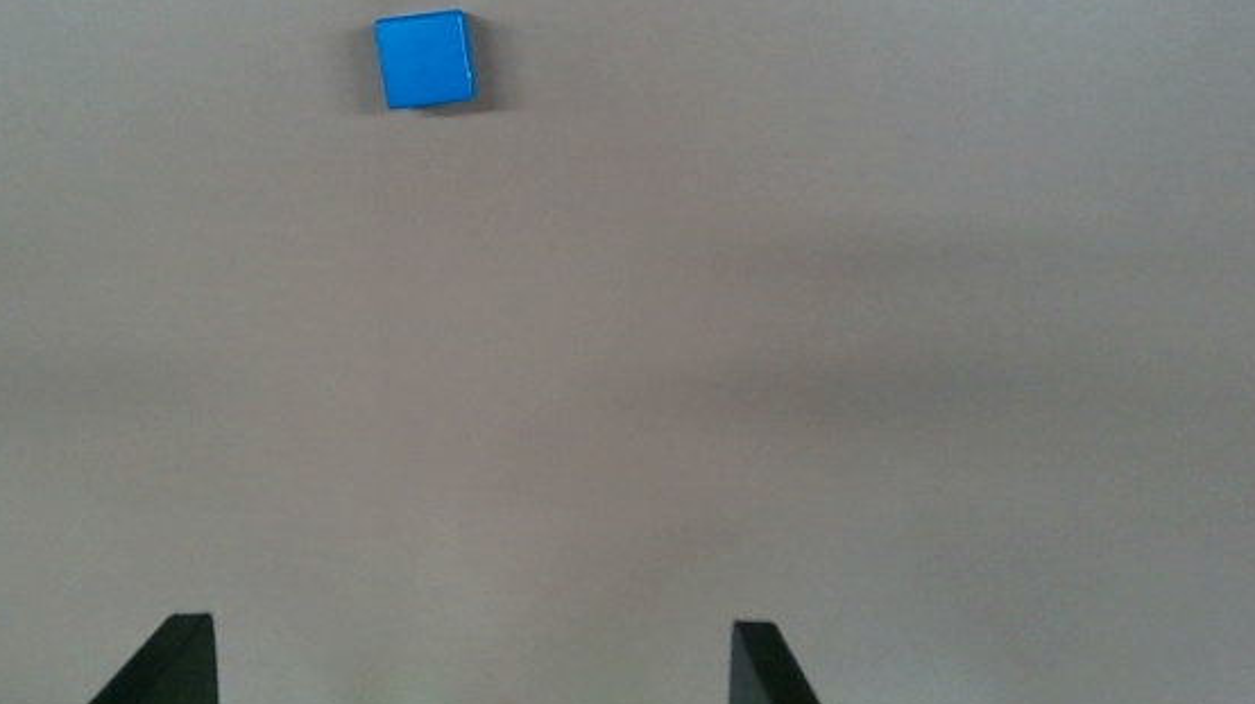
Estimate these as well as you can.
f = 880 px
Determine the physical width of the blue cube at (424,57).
The width of the blue cube at (424,57) is 0.054 m.

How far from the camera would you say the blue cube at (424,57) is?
The z-distance from the camera to the blue cube at (424,57) is 0.494 m.

